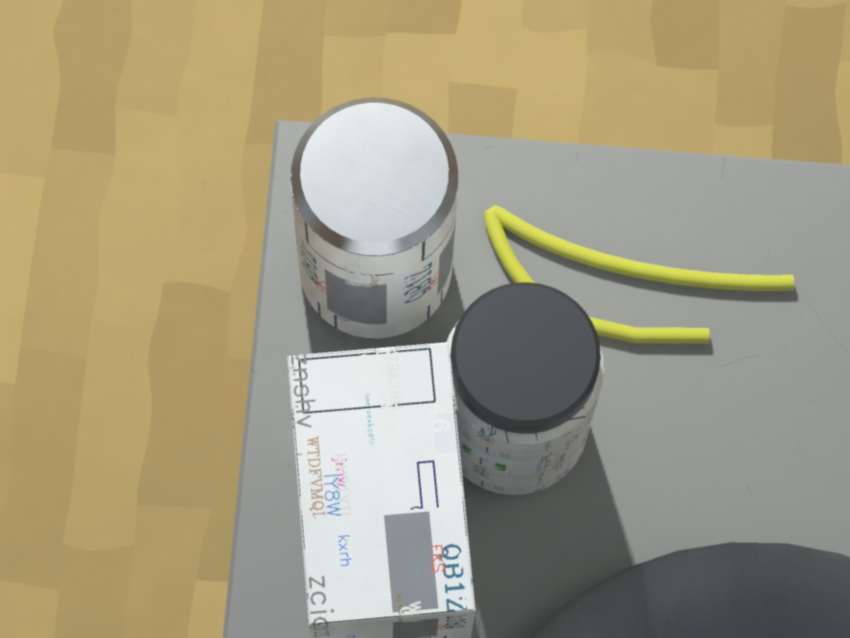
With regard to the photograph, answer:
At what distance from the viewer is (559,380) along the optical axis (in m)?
1.039

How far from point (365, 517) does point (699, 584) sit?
0.658 feet

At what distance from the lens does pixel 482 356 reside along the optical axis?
1.042 m

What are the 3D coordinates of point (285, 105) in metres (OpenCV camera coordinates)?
(-0.106, -0.162, 2.043)

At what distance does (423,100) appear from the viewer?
2046 millimetres

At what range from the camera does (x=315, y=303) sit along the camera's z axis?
3.765 feet

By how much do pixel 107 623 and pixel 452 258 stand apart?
2.802 ft

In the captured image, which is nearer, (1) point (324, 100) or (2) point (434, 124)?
(2) point (434, 124)

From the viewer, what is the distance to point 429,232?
1048mm

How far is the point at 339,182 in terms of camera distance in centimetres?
105.0

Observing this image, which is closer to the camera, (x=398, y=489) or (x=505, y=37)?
(x=398, y=489)

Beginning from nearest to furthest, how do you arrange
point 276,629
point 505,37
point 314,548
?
point 314,548 → point 276,629 → point 505,37

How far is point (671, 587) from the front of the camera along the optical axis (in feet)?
3.653

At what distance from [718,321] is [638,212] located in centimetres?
6.0

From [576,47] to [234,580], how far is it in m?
1.005

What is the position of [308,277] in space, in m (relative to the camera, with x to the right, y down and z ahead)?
(-0.049, -0.017, 1.123)

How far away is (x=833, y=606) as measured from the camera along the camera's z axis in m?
1.114
